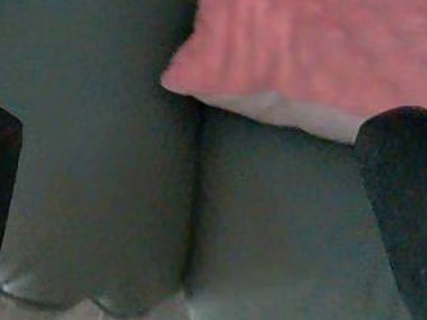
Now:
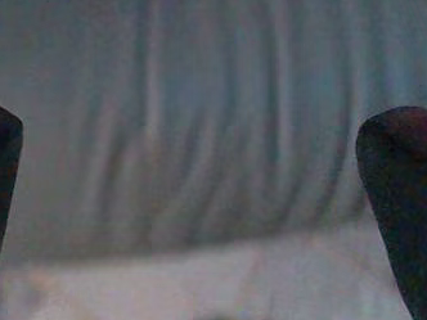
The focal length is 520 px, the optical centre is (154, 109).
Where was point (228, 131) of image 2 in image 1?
out of view
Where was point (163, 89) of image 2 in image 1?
out of view
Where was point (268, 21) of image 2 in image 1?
out of view
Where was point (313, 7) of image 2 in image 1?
out of view
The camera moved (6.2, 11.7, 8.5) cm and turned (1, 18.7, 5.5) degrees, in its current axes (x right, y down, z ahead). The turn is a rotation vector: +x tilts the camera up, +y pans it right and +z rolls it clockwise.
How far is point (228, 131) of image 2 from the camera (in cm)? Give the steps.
In image 1: out of view, so can't triangulate
Depth: about 23.2 cm
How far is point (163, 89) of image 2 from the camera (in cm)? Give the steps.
In image 1: out of view, so can't triangulate
Depth: about 23.3 cm
